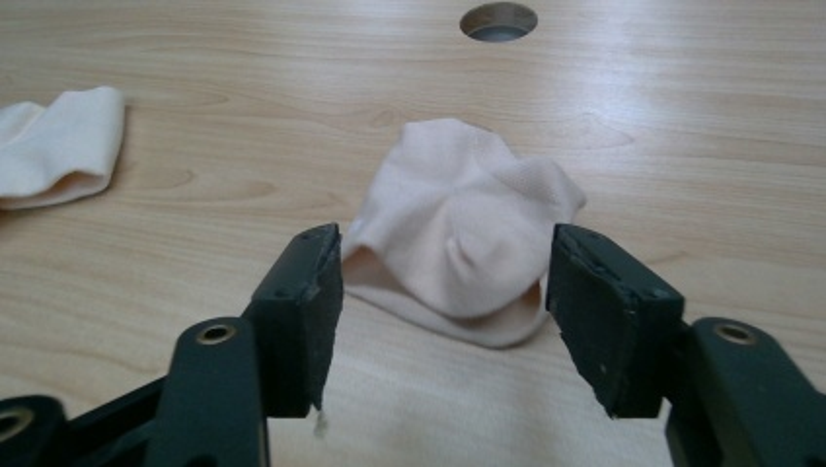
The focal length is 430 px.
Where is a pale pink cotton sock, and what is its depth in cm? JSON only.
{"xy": [445, 246], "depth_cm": 14.9}
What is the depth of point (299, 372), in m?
0.072
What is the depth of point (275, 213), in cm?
20.1
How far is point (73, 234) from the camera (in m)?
0.210
